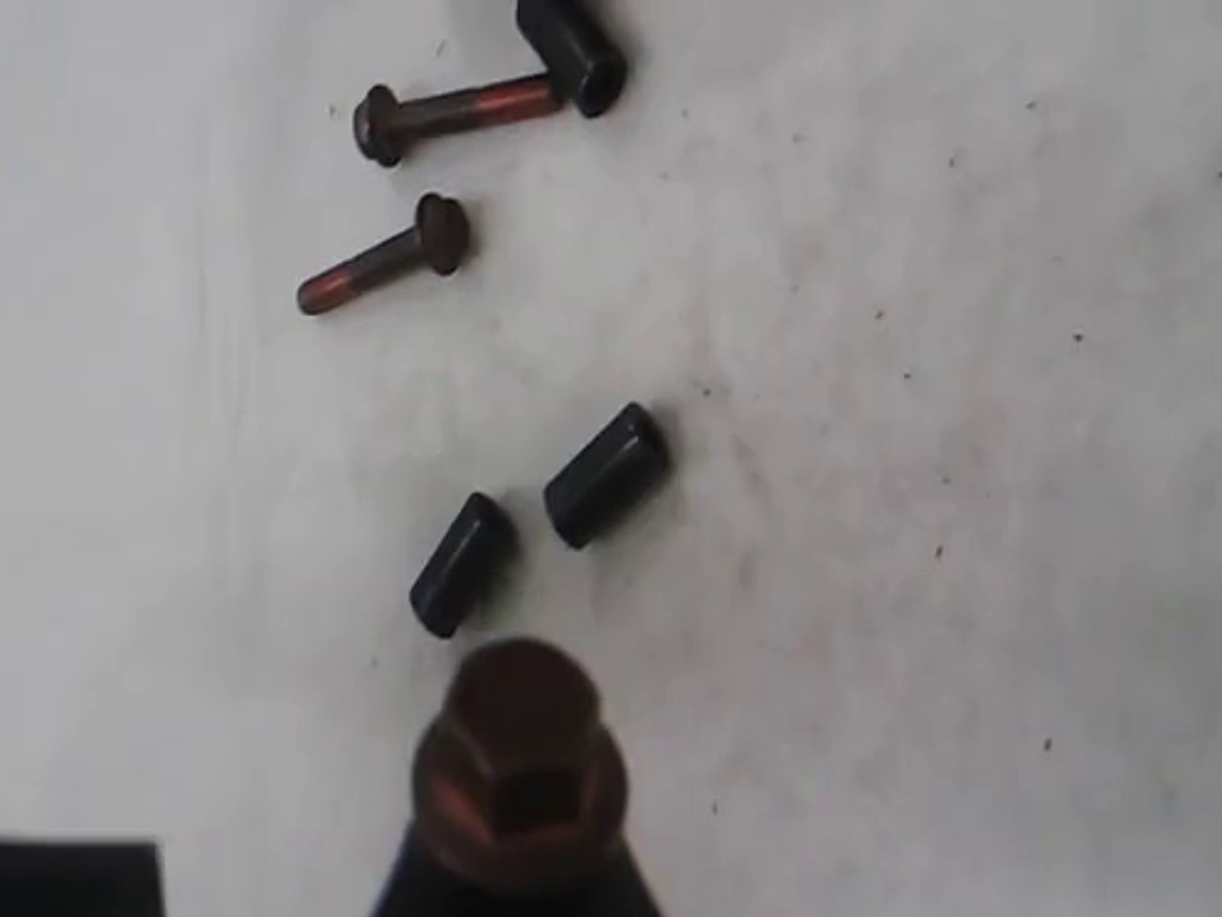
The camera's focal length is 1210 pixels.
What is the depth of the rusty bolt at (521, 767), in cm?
9.6
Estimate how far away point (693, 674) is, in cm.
29.4
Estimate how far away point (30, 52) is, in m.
0.446
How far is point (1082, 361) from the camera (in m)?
0.241
